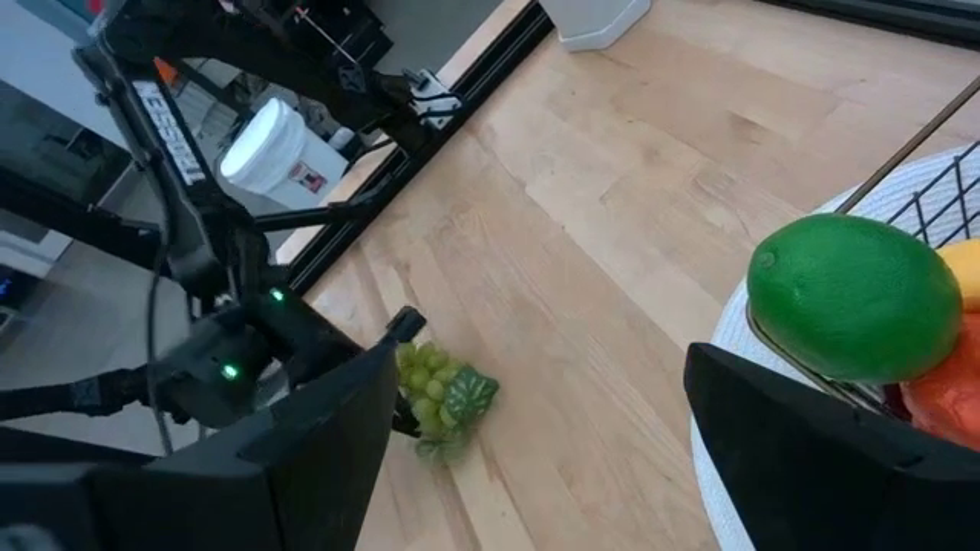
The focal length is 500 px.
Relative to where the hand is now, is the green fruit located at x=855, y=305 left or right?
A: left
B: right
B
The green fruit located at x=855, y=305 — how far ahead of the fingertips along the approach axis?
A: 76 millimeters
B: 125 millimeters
A
